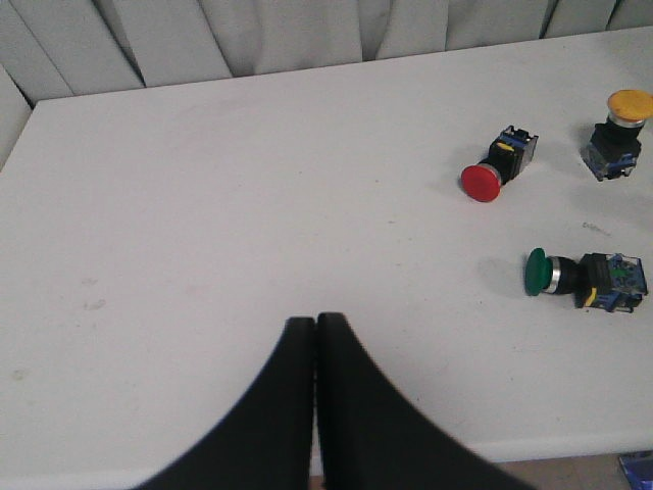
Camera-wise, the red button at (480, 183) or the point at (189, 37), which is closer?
the red button at (480, 183)
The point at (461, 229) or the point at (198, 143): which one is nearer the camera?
the point at (461, 229)
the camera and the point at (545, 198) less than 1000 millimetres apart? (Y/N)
Y
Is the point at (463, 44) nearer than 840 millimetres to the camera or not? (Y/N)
Y
